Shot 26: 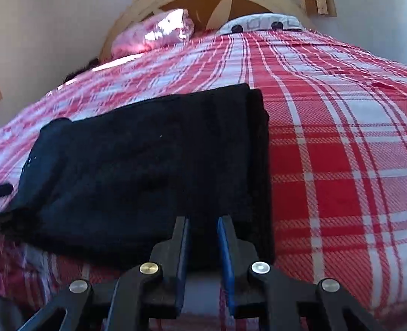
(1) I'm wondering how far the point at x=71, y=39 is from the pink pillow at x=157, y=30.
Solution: 120.3 centimetres
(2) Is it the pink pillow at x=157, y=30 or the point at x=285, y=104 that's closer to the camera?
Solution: the point at x=285, y=104
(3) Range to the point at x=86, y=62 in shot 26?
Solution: 195.4 centimetres
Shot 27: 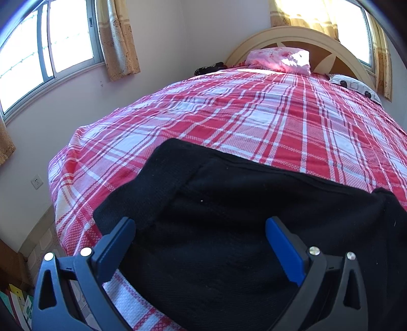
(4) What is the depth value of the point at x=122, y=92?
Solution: 105.6 centimetres
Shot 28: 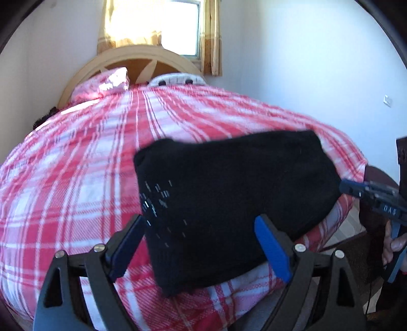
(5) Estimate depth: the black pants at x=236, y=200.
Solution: 13.6 centimetres
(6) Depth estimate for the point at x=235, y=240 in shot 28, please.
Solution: 11.5 centimetres
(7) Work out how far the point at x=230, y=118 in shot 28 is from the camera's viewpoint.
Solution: 37.7 centimetres
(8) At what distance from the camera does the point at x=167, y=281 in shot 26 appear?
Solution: 7.0 centimetres
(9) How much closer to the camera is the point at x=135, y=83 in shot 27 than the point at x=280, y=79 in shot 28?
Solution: 22.6 centimetres
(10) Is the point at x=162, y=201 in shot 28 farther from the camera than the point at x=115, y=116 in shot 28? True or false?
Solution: false
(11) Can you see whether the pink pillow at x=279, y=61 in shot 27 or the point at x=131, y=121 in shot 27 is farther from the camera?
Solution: the pink pillow at x=279, y=61 in shot 27
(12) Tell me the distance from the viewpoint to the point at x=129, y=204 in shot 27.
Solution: 11.3 centimetres
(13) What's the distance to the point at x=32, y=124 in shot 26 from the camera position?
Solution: 55.9 centimetres
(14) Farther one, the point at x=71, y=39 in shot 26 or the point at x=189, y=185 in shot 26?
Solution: the point at x=71, y=39 in shot 26
